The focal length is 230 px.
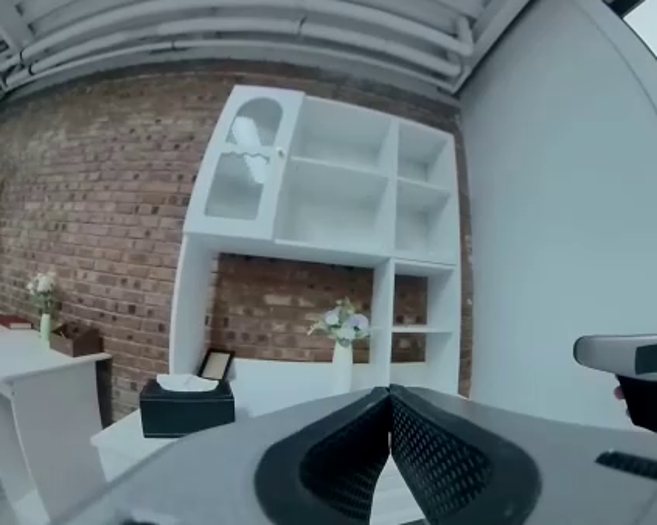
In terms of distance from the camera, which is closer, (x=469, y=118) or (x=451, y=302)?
(x=451, y=302)

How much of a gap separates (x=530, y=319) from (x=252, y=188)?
119.5 centimetres

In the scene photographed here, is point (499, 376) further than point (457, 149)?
No

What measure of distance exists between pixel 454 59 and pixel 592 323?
1619 mm

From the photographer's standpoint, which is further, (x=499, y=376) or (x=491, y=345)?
(x=491, y=345)

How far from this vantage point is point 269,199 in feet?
2.512

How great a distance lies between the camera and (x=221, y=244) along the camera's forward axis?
841 mm

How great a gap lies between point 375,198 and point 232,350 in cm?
91.1

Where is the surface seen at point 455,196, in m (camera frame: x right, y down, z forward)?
(0.519, -0.283, 0.863)

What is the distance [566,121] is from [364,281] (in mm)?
1147

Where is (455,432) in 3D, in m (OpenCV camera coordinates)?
(0.038, 0.055, 0.057)

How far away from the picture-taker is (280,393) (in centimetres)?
81.8

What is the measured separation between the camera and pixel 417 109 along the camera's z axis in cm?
131.7

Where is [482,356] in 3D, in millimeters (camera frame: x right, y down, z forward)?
(773, 492, 985)

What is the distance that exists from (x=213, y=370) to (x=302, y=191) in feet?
2.646

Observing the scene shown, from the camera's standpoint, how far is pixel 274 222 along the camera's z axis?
0.756 m

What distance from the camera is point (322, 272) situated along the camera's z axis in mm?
1061

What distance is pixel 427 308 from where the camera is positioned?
98.9 cm

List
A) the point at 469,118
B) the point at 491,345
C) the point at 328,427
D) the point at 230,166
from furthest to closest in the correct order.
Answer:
the point at 469,118 > the point at 491,345 > the point at 230,166 > the point at 328,427

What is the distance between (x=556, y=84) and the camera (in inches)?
22.81

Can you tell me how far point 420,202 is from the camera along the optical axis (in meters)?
0.992

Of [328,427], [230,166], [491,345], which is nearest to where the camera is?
[328,427]

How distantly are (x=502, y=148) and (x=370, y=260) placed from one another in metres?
0.970
